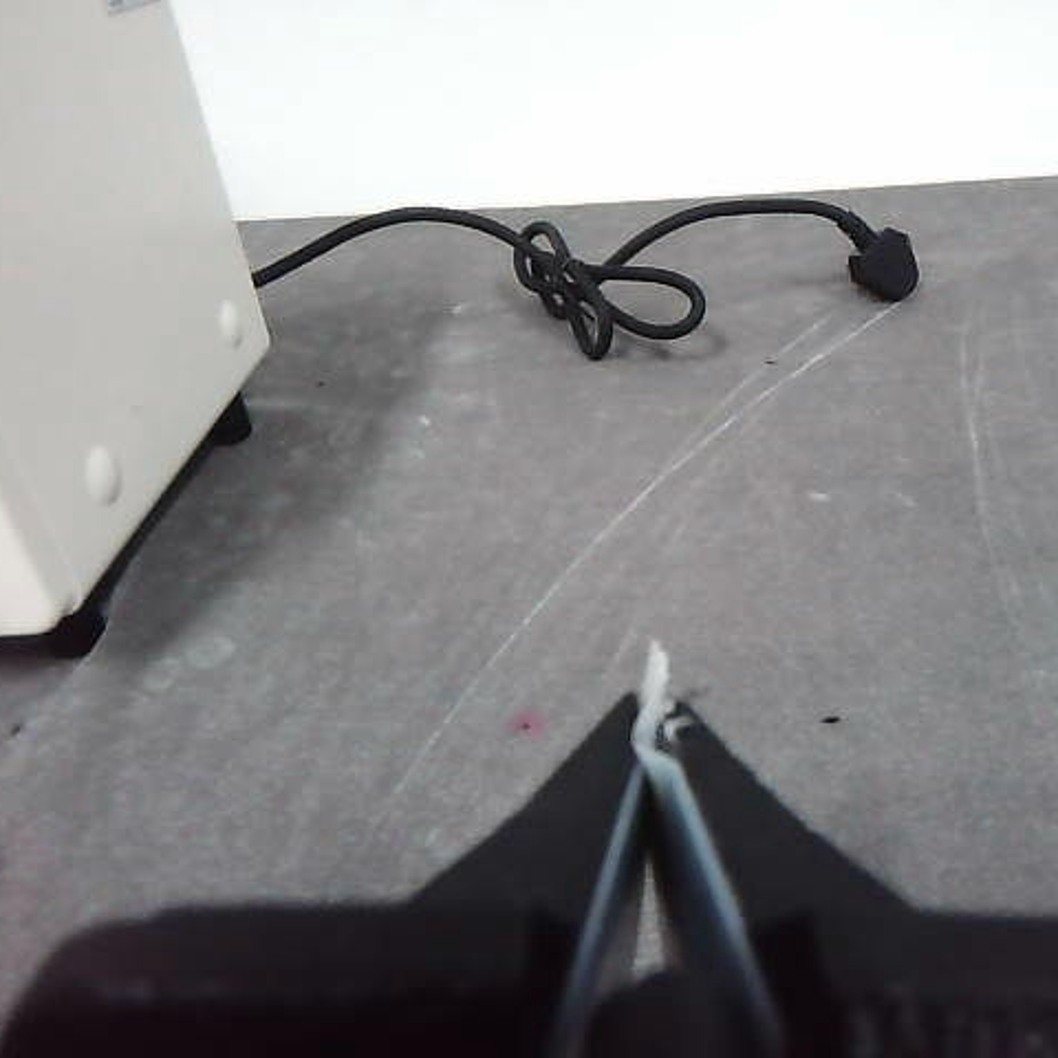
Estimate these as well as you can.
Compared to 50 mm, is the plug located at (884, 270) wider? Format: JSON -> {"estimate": false}
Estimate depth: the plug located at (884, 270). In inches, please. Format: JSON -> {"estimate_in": 20.8}
